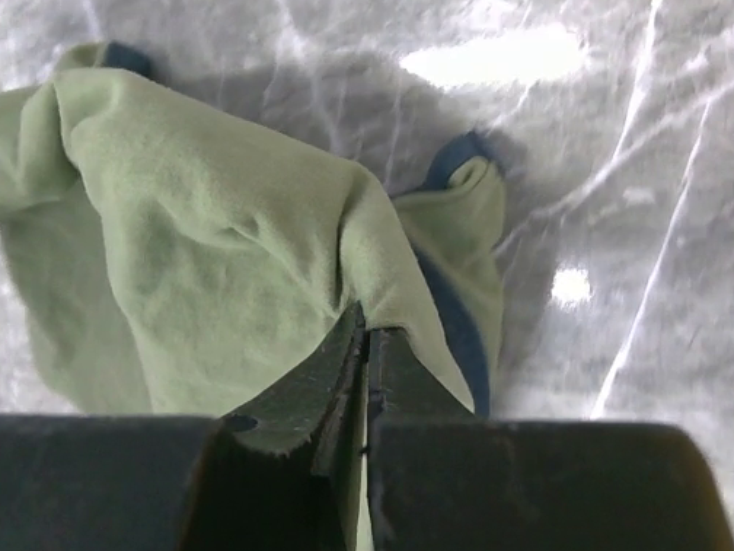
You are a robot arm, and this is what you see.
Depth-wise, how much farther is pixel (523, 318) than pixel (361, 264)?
Approx. 6.3 centimetres.
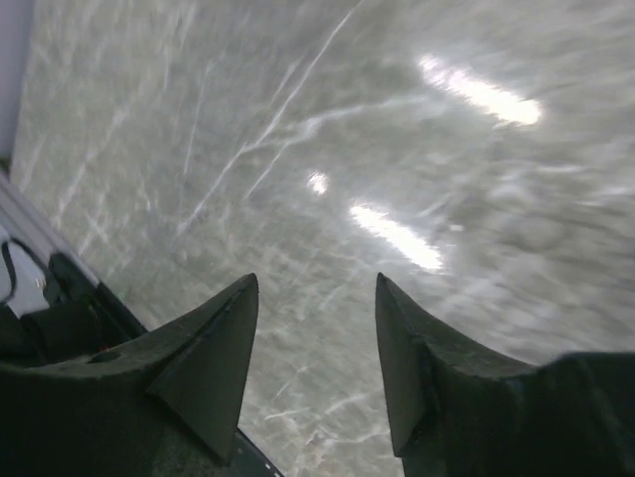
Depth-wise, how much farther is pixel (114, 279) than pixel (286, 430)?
Approx. 10.4 centimetres.
